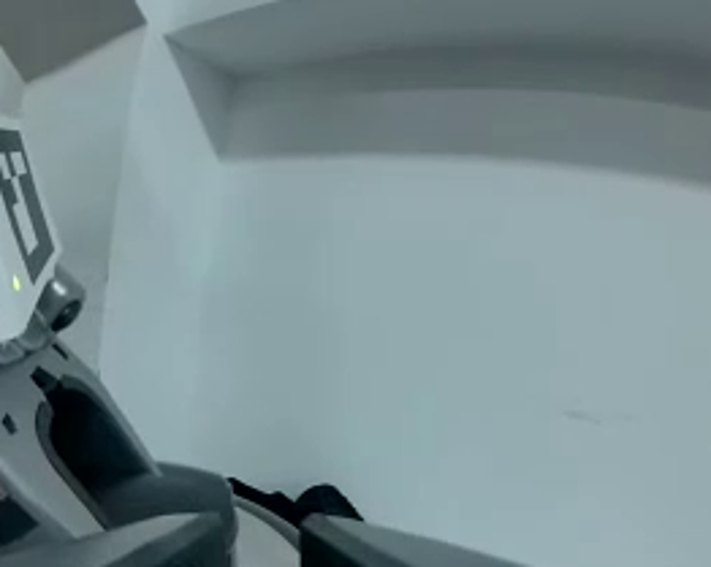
camera distance difference the point at (416, 210) vs the point at (128, 505) = 0.398 m.
nearest pick (the point at (584, 462), the point at (335, 47)) = The point at (584, 462).
the point at (571, 373) range from camera = 0.465 m.
spatial distance the point at (584, 462) to the point at (335, 47) = 0.629 m.
